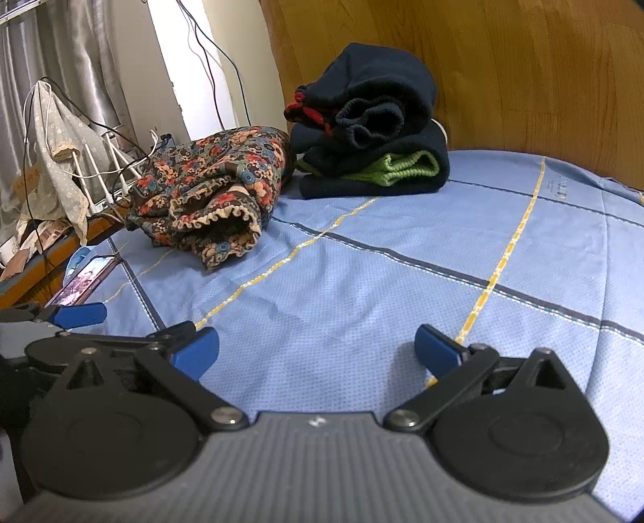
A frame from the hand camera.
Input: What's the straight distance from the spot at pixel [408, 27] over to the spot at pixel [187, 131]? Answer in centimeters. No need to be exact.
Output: Approx. 51 centimeters
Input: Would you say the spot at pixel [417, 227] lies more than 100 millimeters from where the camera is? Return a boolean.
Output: True
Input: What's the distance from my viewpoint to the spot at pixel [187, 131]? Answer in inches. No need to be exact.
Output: Approx. 24 inches
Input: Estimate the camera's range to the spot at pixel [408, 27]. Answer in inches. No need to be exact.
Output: Approx. 13 inches
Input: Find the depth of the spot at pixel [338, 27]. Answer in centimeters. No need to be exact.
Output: Approx. 38 centimeters
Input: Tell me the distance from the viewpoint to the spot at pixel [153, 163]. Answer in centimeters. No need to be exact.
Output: Approx. 35 centimeters
